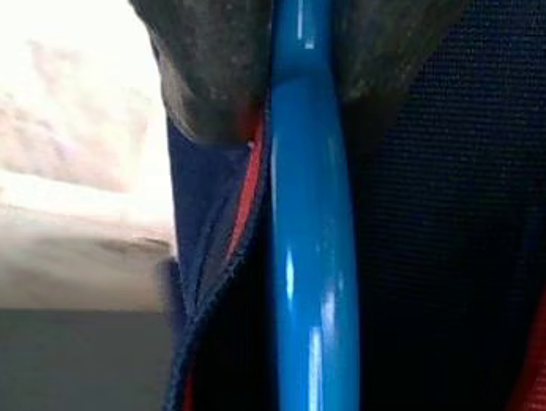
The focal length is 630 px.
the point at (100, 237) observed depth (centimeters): 109.4
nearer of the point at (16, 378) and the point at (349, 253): point at (349, 253)
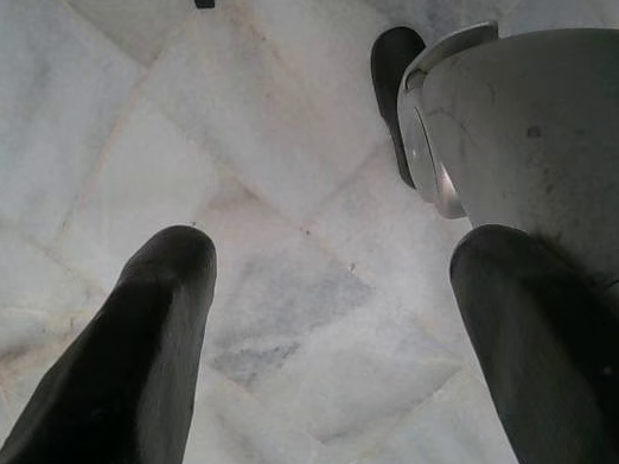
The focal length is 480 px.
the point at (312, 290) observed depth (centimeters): 63.8
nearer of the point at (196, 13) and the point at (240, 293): point at (196, 13)
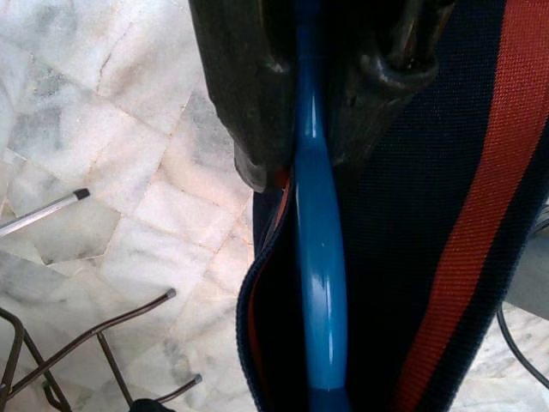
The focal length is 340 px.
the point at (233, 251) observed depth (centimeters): 97.8
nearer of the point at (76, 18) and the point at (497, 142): point at (497, 142)
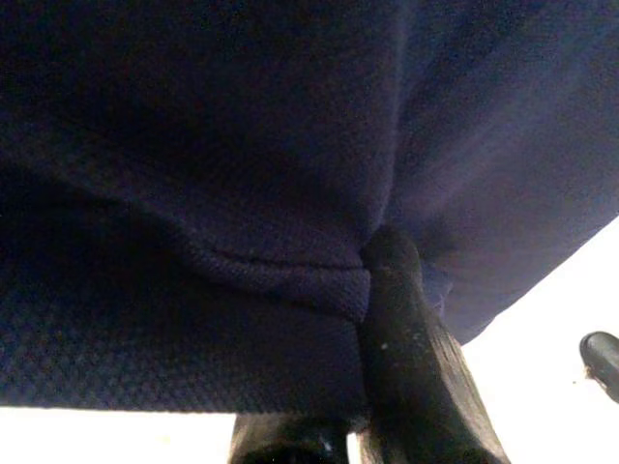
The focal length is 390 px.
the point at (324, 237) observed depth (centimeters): 6.0
